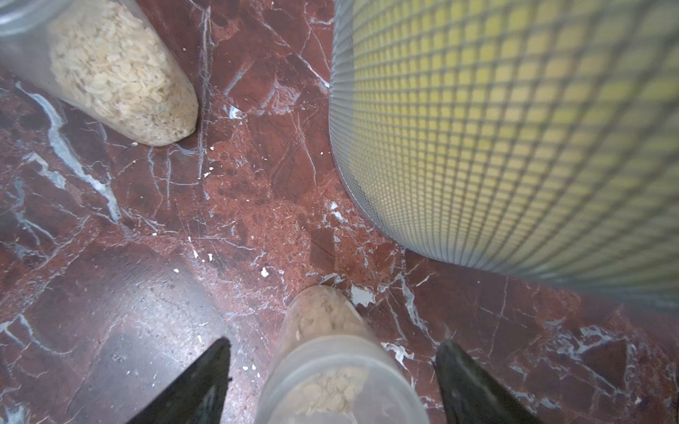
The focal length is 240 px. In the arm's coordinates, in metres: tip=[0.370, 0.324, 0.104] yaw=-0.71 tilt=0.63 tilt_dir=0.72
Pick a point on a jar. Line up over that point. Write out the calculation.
Jar: at (88, 49)
Going straight down, the gripper lands at: (333, 349)
Gap right in the picture ≈ -0.132 m
Gap up in the picture ≈ 0.137 m
Picture right, in the arm's axes = (cos(yaw), sin(yaw)) = (cos(-0.71), sin(-0.71)) = (0.758, -0.652)
Picture up, in the arm's axes = (-sin(yaw), cos(yaw)) = (0.652, 0.758)
Move = gap right × picture right + gap up × picture up = -0.132 × (0.758, -0.652) + 0.137 × (0.652, 0.758) = (-0.011, 0.190) m
Target = tip + move = (0.370, 0.324) + (-0.011, 0.190) = (0.359, 0.514) m
Distance to move = √((-0.011)² + 0.190²) = 0.190 m
Lined up before the move (within 0.02 m)? 0.190 ≥ 0.02, so no
